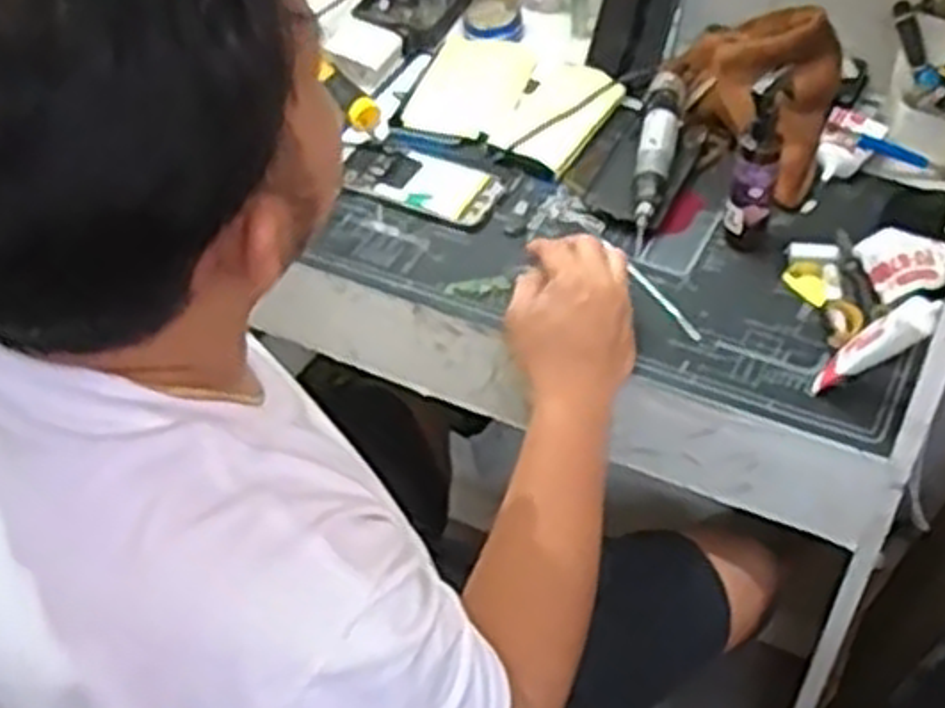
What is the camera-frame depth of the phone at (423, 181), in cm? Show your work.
Edge pixels: (345, 162), (494, 207)
Physical span across the line of sight ≈ 14.5 cm
Span in pixels = √((494 - 345)² + (207 - 162)²) = 156 px
Focal length ≈ 1130 px
Distance from the camera = focal length × physical span / span in pixels = 1130 × 14.5 / 156 = 105.0 cm
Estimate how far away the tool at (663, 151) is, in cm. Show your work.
Edge pixels: (664, 70), (640, 251)
Physical span across the line of sight ≈ 16.9 cm
Span in pixels = √((664 - 640)² + (251 - 70)²) = 183 px
Distance from the camera = focal length × physical span / span in pixels = 1130 × 16.9 / 183 = 104.4 cm
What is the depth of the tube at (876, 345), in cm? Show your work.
Edge pixels: (811, 387), (943, 302)
Physical span across the line of sight ≈ 12.0 cm
Span in pixels = √((943 - 811)² + (387 - 302)²) = 157 px
Distance from the camera = focal length × physical span / span in pixels = 1130 × 12.0 / 157 = 86.4 cm
